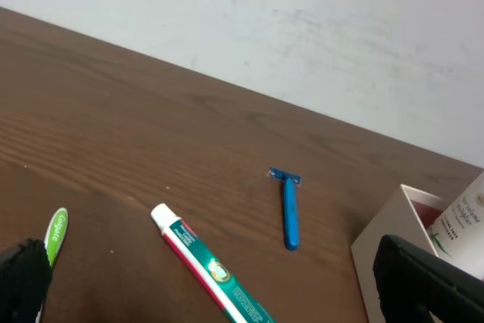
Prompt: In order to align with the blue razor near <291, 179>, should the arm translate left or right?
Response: right

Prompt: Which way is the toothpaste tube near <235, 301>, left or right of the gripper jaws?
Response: right

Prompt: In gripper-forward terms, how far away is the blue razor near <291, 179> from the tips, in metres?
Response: 0.268 metres

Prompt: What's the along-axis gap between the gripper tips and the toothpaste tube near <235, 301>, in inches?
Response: 4.0 inches

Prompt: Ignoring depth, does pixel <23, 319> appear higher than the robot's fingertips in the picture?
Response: no

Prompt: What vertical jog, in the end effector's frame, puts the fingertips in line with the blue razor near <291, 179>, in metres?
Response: down: 0.154 metres

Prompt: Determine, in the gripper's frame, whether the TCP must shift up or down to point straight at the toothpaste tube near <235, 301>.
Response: down

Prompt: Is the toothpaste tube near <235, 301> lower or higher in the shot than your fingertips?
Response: lower

